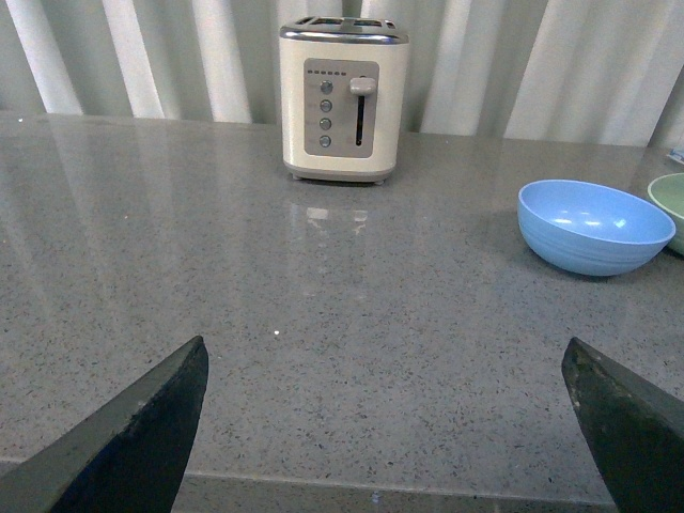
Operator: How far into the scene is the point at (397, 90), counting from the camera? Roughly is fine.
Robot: 49 cm
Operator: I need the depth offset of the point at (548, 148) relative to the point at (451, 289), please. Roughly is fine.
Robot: 38 cm
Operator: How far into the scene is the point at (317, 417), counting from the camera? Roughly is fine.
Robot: 26 cm
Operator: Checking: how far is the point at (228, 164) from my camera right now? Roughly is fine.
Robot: 63 cm
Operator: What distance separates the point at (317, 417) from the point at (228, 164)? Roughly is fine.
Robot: 47 cm
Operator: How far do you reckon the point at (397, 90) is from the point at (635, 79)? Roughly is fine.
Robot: 50 cm
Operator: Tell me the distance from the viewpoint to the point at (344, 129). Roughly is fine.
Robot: 51 cm
